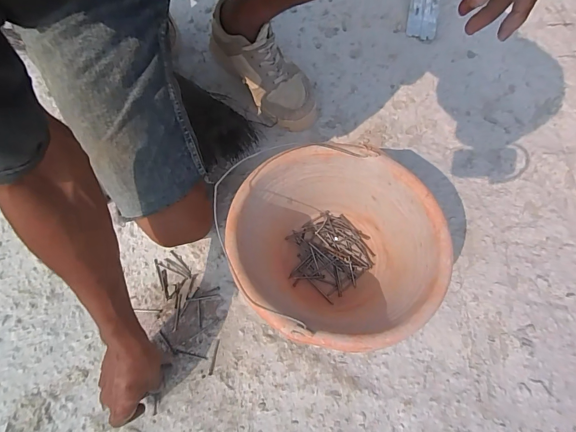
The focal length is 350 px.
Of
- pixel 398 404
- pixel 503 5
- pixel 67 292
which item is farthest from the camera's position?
pixel 67 292

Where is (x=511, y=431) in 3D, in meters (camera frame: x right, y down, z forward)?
(0.318, 0.307, 0.497)

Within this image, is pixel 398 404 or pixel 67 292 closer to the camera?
pixel 398 404

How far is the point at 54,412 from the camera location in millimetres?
508

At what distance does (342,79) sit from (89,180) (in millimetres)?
519

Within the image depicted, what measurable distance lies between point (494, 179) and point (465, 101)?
0.525ft

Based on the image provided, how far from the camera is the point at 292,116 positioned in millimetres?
625

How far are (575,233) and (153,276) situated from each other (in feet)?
2.310

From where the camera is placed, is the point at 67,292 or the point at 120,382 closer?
the point at 120,382

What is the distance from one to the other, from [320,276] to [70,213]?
365mm

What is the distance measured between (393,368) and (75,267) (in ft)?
1.478

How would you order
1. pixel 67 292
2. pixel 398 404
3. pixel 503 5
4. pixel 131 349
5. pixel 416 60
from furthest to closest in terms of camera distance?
pixel 416 60
pixel 67 292
pixel 398 404
pixel 131 349
pixel 503 5

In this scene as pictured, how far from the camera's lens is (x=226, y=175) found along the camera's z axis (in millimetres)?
605

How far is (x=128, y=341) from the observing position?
1.304 ft

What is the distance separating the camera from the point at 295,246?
583mm

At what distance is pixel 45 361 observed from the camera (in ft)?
1.749

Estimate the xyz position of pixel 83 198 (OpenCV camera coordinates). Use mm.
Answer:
(-197, -17, 336)

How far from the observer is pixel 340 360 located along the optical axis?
0.534 m

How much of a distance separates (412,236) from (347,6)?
544 mm

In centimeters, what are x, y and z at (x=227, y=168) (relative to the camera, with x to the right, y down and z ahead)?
(-10.4, -8.2, 60.4)

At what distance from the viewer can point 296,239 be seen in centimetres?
58.4

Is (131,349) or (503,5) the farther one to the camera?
(131,349)

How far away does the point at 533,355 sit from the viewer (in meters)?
0.524
